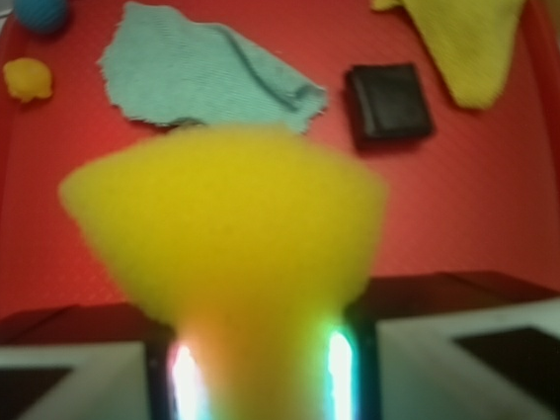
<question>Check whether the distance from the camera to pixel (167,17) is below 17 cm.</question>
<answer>no</answer>
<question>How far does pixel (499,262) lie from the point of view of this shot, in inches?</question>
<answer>About 7.8 in.</answer>
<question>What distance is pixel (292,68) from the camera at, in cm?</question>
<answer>20.7 cm, roughly.</answer>
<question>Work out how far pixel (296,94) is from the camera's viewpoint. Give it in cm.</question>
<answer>20.8 cm, roughly.</answer>
